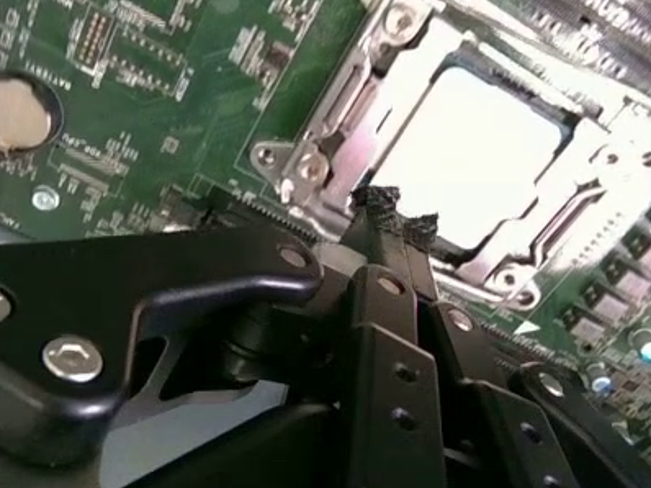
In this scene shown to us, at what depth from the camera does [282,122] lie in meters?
0.184

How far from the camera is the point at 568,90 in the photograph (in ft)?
0.572

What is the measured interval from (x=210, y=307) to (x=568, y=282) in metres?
0.144

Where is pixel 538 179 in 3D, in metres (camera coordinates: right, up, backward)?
(0.060, 0.018, -0.182)

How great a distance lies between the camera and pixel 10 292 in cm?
7.7

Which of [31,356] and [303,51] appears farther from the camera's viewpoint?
[303,51]

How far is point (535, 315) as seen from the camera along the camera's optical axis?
212 mm

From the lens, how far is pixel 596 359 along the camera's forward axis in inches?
8.67

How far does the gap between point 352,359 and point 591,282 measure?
0.139 meters

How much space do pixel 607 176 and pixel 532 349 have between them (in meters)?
0.067

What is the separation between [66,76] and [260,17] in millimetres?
57

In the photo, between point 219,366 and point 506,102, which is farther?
point 506,102

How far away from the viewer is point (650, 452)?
24.1cm

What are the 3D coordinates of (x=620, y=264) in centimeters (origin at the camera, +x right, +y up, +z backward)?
(9.1, -0.6, -19.9)

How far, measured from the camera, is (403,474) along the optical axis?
0.233 feet

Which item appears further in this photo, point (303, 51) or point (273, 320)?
point (303, 51)

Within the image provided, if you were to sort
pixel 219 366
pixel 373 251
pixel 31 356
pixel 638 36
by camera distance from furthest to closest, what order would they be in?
pixel 638 36, pixel 373 251, pixel 219 366, pixel 31 356

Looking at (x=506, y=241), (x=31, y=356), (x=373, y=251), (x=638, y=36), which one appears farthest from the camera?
(x=506, y=241)

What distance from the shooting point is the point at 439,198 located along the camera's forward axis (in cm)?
18.4

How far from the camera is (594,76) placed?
17.3 centimetres

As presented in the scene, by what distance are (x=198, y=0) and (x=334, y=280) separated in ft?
0.297

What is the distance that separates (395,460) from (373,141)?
0.387ft

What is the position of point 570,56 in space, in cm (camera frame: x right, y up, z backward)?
(6.4, 4.9, -17.0)
